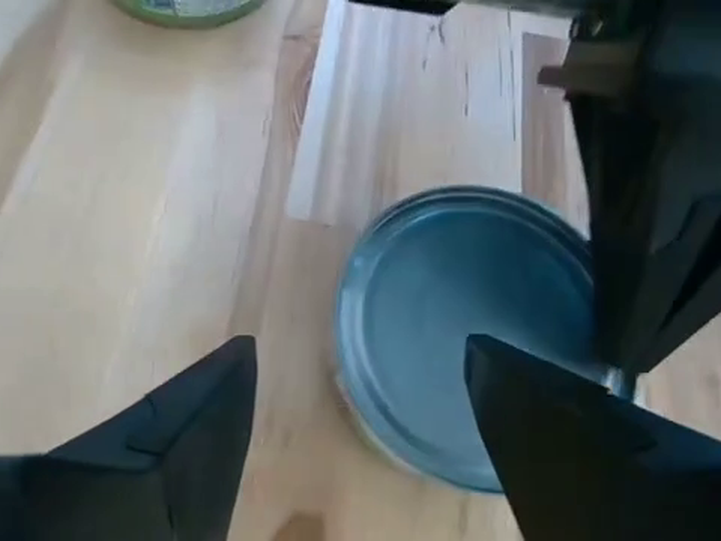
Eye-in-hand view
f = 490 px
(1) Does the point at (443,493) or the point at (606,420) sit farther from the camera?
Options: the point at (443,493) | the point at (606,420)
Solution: the point at (443,493)
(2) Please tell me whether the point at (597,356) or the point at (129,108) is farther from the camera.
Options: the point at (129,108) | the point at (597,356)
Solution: the point at (129,108)
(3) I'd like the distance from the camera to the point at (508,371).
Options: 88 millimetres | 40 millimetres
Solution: 88 millimetres
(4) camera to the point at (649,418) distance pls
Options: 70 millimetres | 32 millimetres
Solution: 70 millimetres
